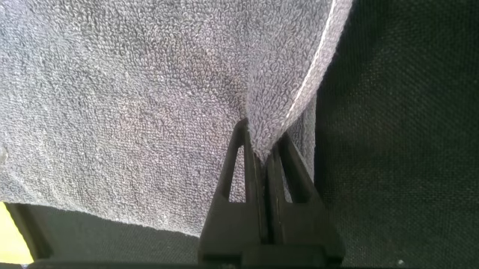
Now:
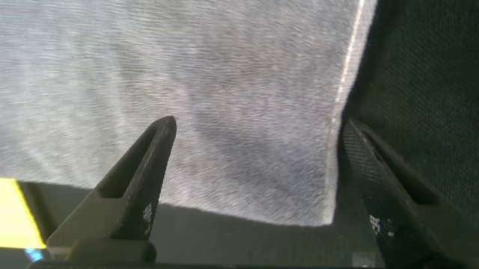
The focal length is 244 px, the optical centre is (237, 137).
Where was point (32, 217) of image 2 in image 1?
[21, 235]
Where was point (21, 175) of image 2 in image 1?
[7, 196]
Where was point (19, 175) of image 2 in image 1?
[5, 196]
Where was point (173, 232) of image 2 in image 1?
[159, 254]
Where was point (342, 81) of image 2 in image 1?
moved
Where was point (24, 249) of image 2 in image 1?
[20, 265]
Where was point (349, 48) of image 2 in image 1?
moved
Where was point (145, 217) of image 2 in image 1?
on the gripper
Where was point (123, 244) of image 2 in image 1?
on the gripper
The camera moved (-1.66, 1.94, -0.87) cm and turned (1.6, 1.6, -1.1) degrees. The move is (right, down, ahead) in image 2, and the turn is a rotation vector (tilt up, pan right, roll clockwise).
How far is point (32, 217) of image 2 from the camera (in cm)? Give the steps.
Same point in image 1: (21, 235)
Lens distortion: small
Without the rotation = (21, 235) rotated by (-1.6, -1.6, 1.1) degrees = (4, 241)
Shift in x = 4 - 32 = -28 px
Pixels from centre = 4 - 237 = -233 px
Depth = (focal length · move right - pixels from centre · move ahead) / shift = (244 · (-1.66) - (-233) · (-0.87)) / (-28) = (-405.04 - 202.71) / (-28) = -607.75 / (-28) = 21.7 cm
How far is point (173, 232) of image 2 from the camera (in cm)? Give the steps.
Same point in image 1: (159, 254)
Lens distortion: small
Without the rotation = (159, 254) rotated by (-1.6, -1.6, 1.1) degrees = (148, 262)
Shift in y = 262 - 232 = 30 px
Pixels from centre = 262 - 137 = 125 px
Depth = (focal length · move down - pixels from centre · move ahead) / shift = (244 · 1.94 - 125 · (-0.87)) / 30 = (473.36 - (-108.75)) / 30 = 582.11 / 30 = 19.4 cm
